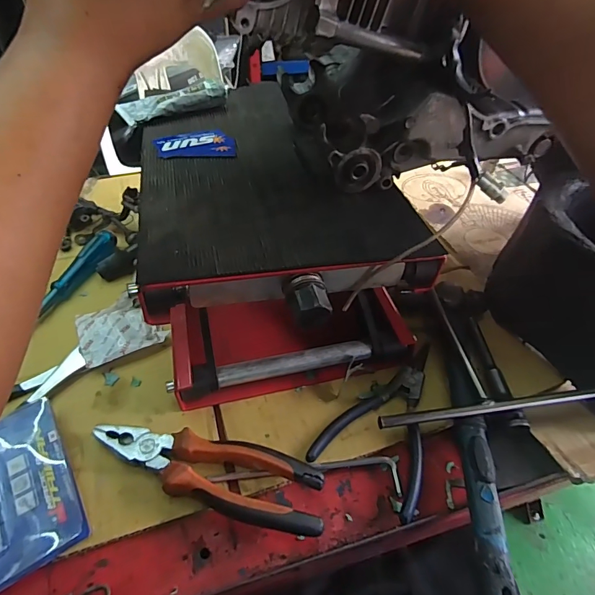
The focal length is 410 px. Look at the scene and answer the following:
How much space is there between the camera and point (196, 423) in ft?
1.213

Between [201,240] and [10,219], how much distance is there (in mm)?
124

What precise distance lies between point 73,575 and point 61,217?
258 millimetres

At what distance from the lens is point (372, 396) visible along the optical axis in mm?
384

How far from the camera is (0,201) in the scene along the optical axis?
18.4 cm

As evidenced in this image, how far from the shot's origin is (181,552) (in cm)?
30.7

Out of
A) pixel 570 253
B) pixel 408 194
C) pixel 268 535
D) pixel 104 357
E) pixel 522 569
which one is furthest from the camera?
pixel 522 569

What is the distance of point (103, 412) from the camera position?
37.5 centimetres

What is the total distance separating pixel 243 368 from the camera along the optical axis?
38.4 cm

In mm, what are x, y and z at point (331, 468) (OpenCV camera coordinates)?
(28, 144, 348)

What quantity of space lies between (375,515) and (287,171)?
306 mm

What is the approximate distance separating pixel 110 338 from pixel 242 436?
0.560 ft

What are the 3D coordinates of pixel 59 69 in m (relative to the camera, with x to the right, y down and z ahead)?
(-0.118, -0.113, 0.196)

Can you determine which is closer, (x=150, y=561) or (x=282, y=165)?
(x=150, y=561)

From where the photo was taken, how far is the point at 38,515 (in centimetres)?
31.1

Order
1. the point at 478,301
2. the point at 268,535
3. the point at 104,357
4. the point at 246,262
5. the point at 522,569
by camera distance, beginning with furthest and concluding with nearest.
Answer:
the point at 522,569
the point at 478,301
the point at 104,357
the point at 268,535
the point at 246,262

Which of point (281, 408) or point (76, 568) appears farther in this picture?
point (281, 408)

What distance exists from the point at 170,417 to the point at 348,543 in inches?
7.21

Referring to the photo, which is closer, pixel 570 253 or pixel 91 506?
pixel 91 506

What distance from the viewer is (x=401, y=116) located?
316 mm

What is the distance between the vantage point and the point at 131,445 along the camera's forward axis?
1.112 ft

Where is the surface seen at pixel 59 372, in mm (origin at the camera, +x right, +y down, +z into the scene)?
(-227, 72, 384)

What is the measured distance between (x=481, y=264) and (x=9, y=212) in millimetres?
506
